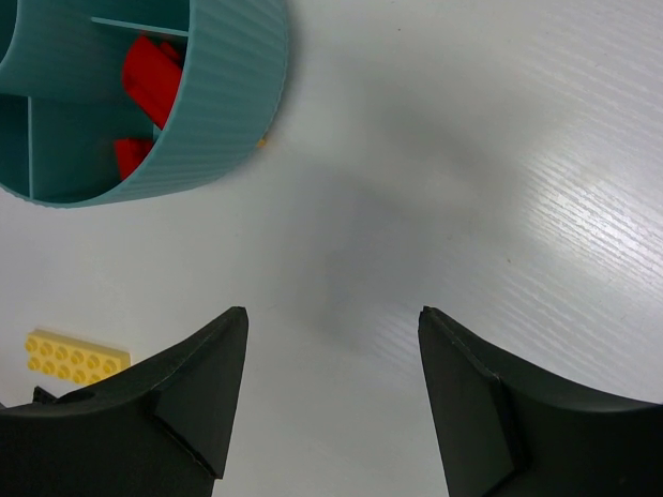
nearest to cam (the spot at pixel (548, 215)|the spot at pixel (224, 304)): the spot at pixel (548, 215)
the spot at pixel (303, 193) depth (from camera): 23.7 cm
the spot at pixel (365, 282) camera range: 23.4 cm
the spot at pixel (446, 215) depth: 21.2 cm
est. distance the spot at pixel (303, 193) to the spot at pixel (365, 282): 6.0 cm
